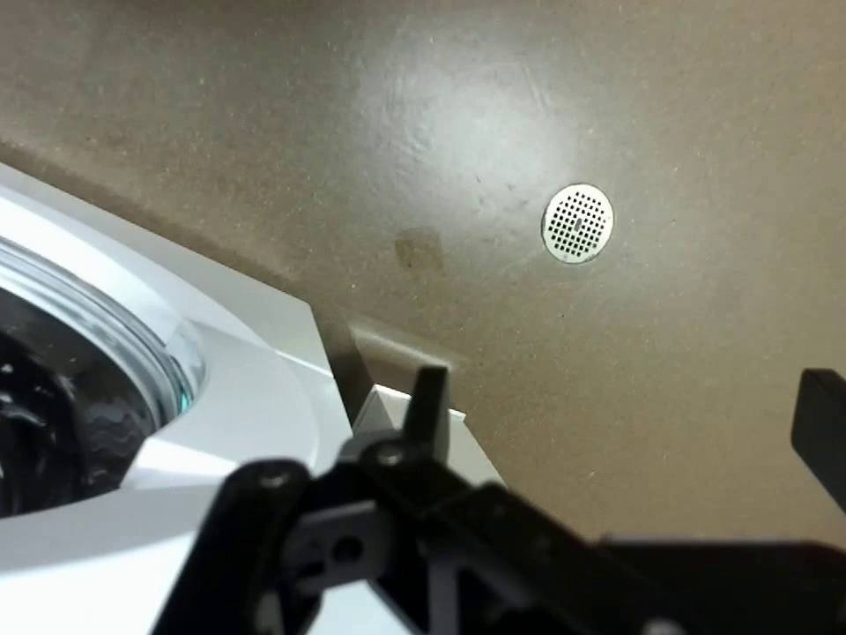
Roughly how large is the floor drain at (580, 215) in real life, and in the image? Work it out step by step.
Real size ≈ 13.7 cm
Edges: (559, 259), (595, 187)
Apparent size = √((595 - 559)² + (259 - 187)²) = 80 px
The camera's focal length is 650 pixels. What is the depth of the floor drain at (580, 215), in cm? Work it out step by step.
Distance = focal length × real size / apparent size = 650 × 13.7 / 80 = 111.3 cm
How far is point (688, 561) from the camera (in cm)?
9.3
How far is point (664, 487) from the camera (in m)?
1.370
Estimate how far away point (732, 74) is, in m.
1.127
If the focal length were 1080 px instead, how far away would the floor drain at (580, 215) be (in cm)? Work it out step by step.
Distance = focal length × real size / apparent size = 1080 × 13.7 / 80 = 184.9 cm
